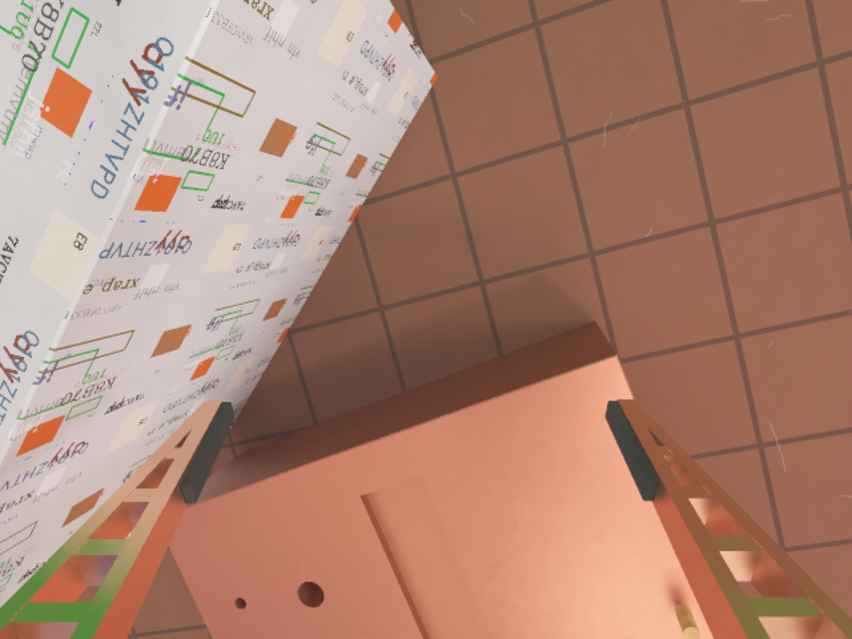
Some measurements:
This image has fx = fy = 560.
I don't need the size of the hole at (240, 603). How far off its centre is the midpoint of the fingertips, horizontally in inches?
5
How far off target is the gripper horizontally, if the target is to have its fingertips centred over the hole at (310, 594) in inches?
4
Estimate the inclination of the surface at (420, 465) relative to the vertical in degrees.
90
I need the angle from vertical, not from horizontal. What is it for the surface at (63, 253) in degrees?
90
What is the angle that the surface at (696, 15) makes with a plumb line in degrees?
90
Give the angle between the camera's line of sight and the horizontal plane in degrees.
76
